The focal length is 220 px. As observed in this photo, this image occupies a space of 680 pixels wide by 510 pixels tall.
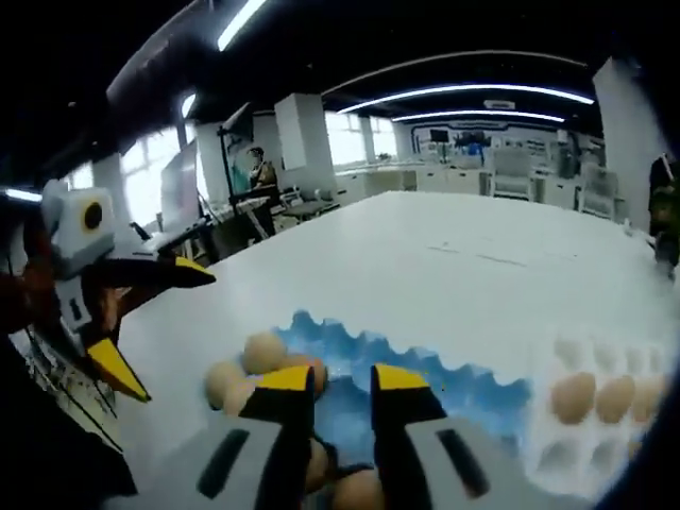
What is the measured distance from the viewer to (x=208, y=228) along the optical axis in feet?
1.890

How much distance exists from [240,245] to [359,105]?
16.168ft

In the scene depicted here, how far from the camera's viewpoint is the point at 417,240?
454 mm

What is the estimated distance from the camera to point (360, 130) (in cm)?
552.5

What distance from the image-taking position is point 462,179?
82.26 inches

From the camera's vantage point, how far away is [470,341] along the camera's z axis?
0.192 meters

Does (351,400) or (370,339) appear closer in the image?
(351,400)

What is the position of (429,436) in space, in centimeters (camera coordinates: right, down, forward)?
(2.7, 5.3, 4.9)

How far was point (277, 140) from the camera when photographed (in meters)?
4.312

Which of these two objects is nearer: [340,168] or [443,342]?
[443,342]

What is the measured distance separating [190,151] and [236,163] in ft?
4.007

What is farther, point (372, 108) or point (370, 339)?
point (372, 108)

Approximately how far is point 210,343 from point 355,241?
1.198ft

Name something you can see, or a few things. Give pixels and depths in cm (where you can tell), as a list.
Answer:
- white tray [568,447]
- placed egg [320,375]: 14.1 cm

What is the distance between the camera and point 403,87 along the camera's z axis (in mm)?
3759

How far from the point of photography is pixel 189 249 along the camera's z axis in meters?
1.603

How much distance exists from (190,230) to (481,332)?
657 millimetres

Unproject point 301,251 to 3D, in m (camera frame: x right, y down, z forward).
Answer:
(-0.097, -0.026, 0.508)
